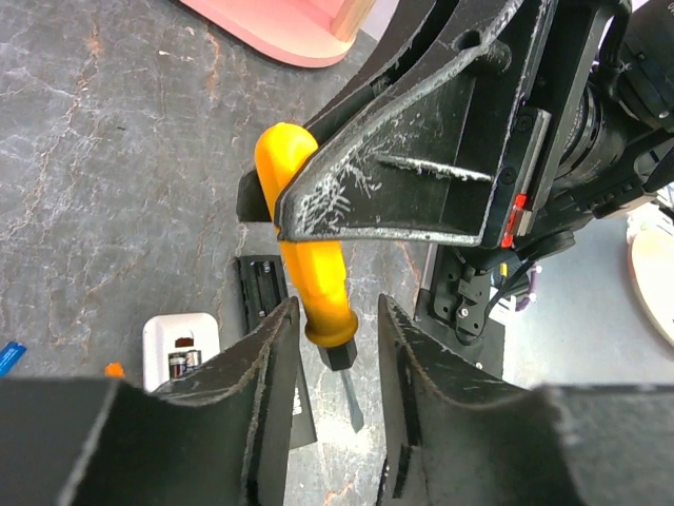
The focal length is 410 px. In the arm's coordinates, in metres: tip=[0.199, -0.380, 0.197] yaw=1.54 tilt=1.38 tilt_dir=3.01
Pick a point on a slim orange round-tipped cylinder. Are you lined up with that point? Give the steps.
Slim orange round-tipped cylinder: pixel (317, 269)
Where the gripper would land if lowered straight down: (337, 308)
Gap right in the image ~ -0.017 m
Gap up in the image ~ 0.002 m
Image right, in the arm's axes = (cos(yaw), sin(yaw)) = (cos(1.54), sin(1.54)) = (0.031, 1.000)
Image up, in the arm's axes = (-sin(yaw), cos(yaw)) = (-1.000, 0.031)
Move = gap right * image right + gap up * image up = -0.017 * (0.031, 1.000) + 0.002 * (-1.000, 0.031) = (-0.003, -0.017) m
Goal = tip + move = (0.199, -0.380) + (-0.003, -0.017) = (0.196, -0.397) m
Distance to move = sqrt((-0.003)**2 + (-0.017)**2) = 0.017 m
Lined up (within 0.02 m)? 0.017 < 0.02, so yes
